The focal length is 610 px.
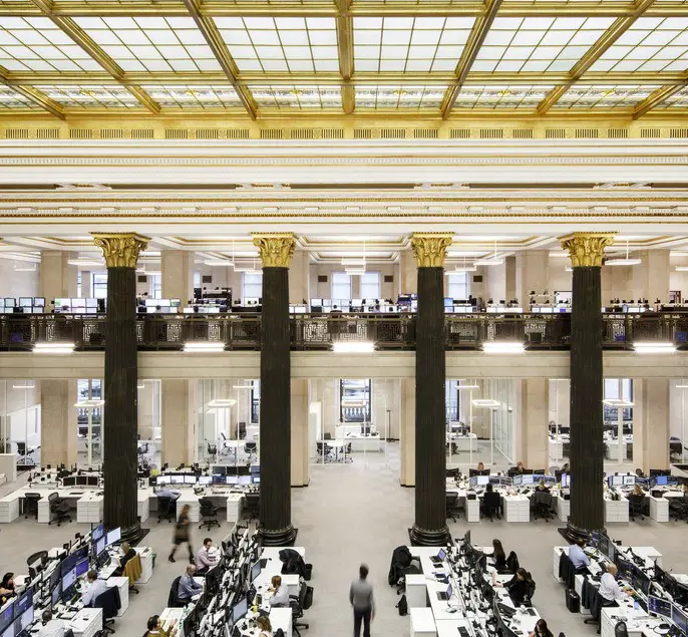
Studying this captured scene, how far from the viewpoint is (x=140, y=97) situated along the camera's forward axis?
31.9 feet

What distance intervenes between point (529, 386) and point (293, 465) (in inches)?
335

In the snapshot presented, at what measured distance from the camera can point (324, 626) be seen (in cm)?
1100

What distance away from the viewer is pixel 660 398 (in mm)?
20246

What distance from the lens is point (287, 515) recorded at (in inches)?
562

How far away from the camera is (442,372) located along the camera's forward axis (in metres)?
14.3

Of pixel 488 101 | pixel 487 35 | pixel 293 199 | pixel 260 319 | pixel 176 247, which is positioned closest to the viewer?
pixel 487 35

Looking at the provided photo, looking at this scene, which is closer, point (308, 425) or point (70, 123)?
point (70, 123)

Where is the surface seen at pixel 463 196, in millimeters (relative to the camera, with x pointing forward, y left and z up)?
(12405, -2430, 2465)

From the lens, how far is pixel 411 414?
64.9ft

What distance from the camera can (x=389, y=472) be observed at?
22.4 metres

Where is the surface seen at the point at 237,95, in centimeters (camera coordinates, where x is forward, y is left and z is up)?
(963, 165, 345)

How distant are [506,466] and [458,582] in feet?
48.9

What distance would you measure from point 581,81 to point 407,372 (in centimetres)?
823

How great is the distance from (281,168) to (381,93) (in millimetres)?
2268

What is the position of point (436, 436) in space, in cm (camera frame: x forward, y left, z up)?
(1405, -216, -275)

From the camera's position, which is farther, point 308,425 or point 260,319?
point 308,425

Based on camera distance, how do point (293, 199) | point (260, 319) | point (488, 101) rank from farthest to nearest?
point (260, 319), point (293, 199), point (488, 101)

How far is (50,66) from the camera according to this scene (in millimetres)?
8613

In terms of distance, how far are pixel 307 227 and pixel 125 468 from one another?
23.3 ft

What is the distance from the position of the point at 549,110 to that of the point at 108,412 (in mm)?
11357

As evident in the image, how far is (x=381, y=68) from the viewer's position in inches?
337

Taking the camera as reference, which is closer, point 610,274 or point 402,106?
point 402,106
